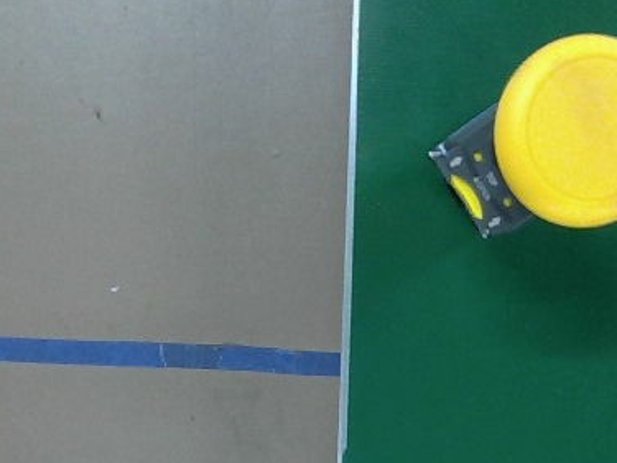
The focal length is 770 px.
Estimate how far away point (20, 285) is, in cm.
30.5
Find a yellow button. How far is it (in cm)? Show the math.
Position in the image: (586, 139)
Opposite edges: (586, 35), (586, 226)
Size in pixels = 226 − 35 = 191 px
Actual size ≈ 3.9 cm
Distance = focal length × actual size ÷ size in pixels = 770 × 3.9 ÷ 191 = 15.7 cm
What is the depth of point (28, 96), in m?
0.295
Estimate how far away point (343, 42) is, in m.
0.292
